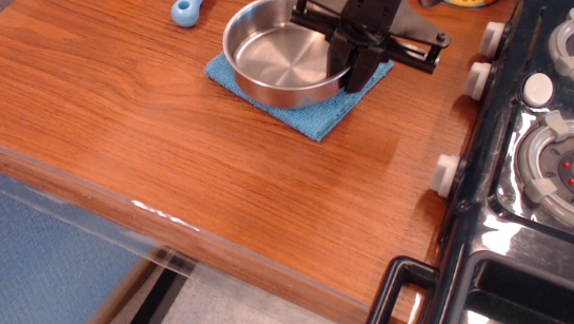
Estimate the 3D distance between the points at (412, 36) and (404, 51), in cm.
1.9
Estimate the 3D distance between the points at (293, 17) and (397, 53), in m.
0.07
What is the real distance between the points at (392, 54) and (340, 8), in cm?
4.8
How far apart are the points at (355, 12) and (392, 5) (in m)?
0.03
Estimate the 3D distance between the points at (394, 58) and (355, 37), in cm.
2.9
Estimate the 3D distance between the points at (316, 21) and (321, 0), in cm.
2.1
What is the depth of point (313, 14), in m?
0.43
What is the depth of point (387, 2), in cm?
39.0
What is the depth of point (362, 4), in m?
0.40
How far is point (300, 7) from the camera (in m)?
0.43
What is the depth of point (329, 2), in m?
0.41
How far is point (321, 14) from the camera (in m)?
0.43
